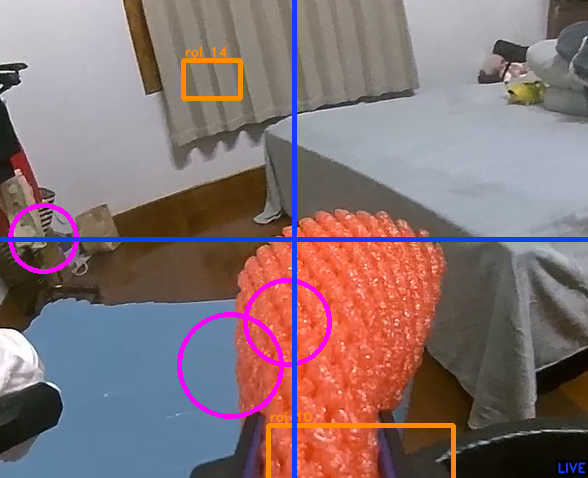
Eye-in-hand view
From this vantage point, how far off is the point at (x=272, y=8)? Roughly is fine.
2.4 m.
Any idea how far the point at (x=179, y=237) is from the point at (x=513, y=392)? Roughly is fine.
2.0 m.
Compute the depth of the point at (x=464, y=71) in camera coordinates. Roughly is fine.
2.9 m.
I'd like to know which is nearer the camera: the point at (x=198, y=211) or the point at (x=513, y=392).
The point at (x=513, y=392).
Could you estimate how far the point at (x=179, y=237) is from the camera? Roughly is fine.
2.4 m.
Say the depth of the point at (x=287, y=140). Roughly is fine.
1.9 m.
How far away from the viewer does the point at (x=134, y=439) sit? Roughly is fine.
0.4 m.
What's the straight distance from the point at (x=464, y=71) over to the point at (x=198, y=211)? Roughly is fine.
2.0 m.
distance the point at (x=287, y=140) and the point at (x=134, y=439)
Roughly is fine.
1.6 m.
